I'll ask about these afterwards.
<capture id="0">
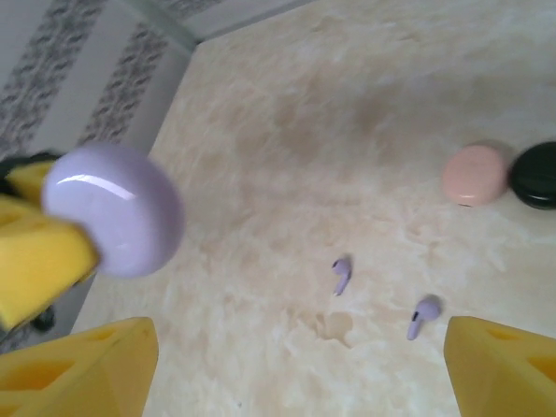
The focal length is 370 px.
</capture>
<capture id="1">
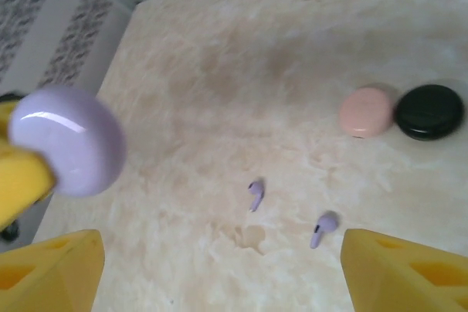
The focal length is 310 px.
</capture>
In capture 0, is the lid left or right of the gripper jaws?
right
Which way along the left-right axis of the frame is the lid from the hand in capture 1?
right
